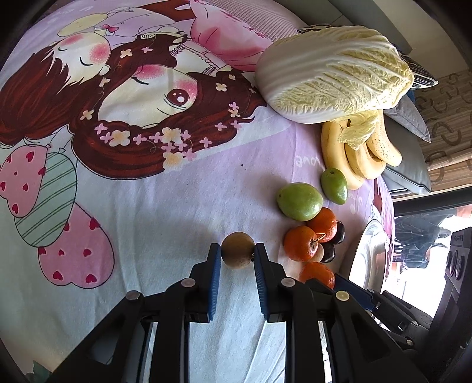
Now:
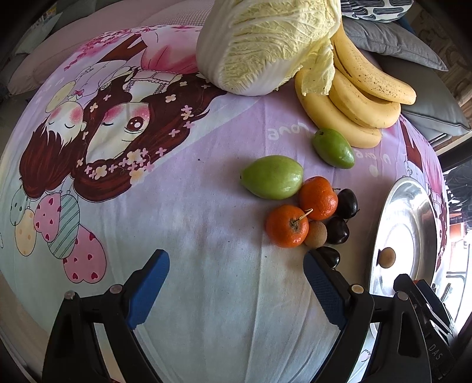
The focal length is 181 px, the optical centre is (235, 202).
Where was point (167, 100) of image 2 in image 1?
[217, 87]
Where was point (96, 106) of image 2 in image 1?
[129, 53]
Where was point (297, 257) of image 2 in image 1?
[297, 269]
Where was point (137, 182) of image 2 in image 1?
[172, 168]
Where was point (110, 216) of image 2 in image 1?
[128, 202]
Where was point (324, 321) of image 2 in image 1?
hidden
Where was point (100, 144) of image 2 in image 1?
[124, 101]
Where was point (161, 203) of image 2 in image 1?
[199, 201]
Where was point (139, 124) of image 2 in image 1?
[183, 99]
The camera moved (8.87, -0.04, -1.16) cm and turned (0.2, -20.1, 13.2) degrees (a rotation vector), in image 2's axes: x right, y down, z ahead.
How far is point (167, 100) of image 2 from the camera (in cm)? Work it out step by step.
Same point in image 1: (217, 87)
Lens distortion: too large to triangulate
Depth ≈ 17.3 cm
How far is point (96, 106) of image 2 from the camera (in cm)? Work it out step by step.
Same point in image 1: (129, 53)
Lens distortion: too large to triangulate
Depth ≈ 15.9 cm
